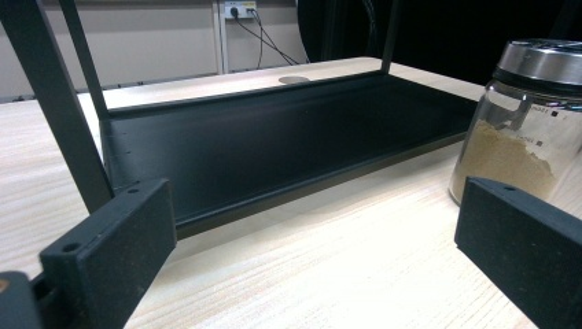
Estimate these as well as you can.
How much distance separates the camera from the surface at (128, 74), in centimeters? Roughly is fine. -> The camera is 128 cm from the surface at (128, 74).
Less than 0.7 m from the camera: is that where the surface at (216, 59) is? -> Nope
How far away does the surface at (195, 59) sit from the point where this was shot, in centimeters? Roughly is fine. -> Roughly 137 cm.
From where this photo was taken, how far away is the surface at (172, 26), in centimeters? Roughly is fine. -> Roughly 126 cm.
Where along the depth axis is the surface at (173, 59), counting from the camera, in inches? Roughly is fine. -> Roughly 52 in from the viewpoint.
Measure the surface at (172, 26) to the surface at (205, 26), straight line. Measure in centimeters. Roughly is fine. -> Approximately 14 cm.
